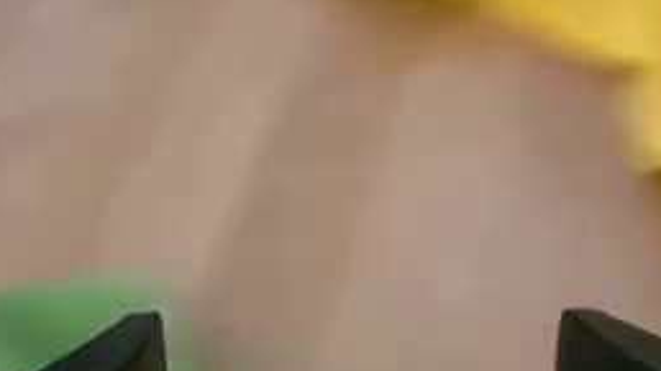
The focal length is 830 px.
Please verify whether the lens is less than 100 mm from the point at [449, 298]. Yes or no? No
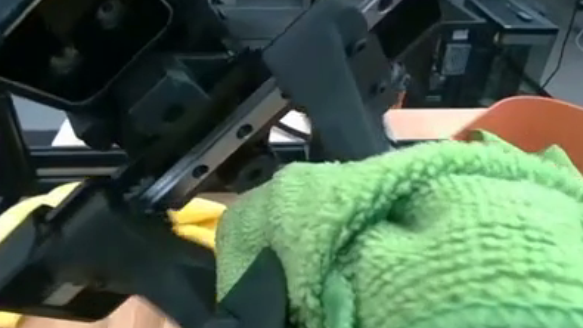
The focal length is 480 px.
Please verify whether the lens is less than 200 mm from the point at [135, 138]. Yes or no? Yes
